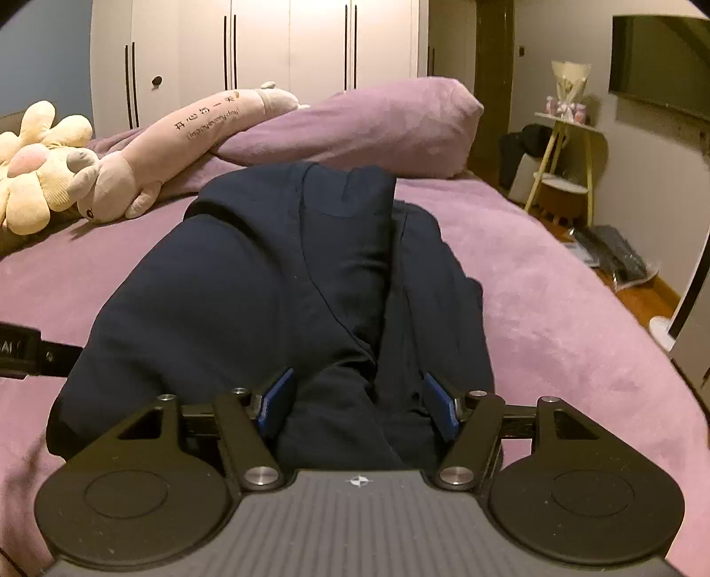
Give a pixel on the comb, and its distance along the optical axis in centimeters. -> not in this picture
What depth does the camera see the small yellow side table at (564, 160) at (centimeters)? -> around 182 centimetres
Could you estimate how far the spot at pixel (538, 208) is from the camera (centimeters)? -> around 196 centimetres
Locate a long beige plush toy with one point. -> (178, 151)
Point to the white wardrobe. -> (266, 58)
